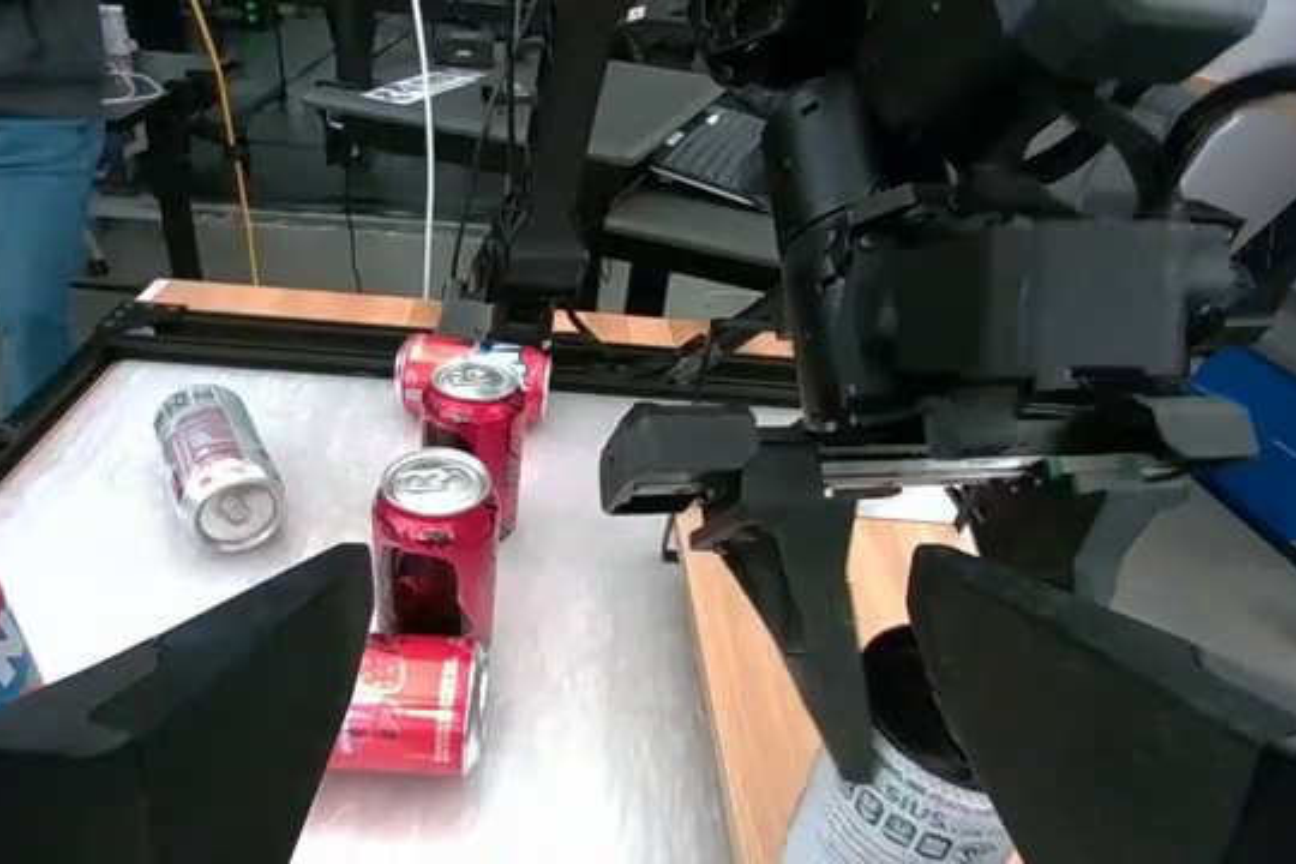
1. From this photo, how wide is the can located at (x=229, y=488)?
5.8 cm.
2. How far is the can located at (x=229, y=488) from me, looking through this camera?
47.4 cm.
